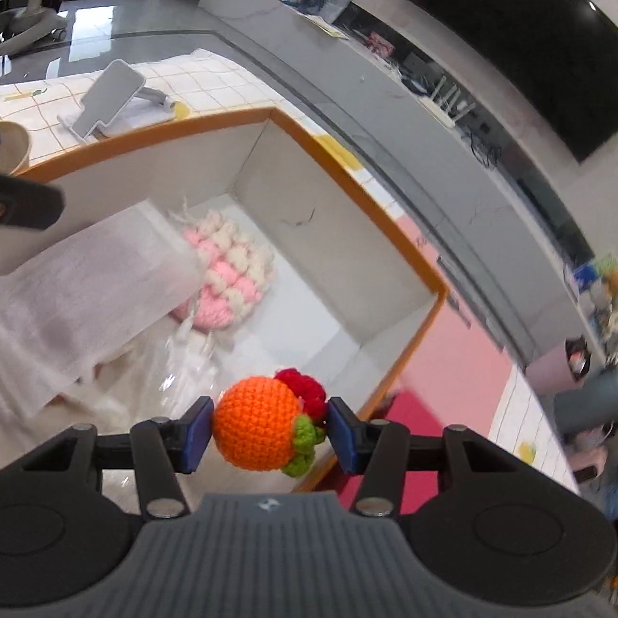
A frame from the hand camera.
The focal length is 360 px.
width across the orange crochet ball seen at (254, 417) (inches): 1.1
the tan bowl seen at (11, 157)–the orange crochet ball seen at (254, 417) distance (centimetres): 25.9
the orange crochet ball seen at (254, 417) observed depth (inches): 4.5
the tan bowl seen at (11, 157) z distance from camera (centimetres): 19.6
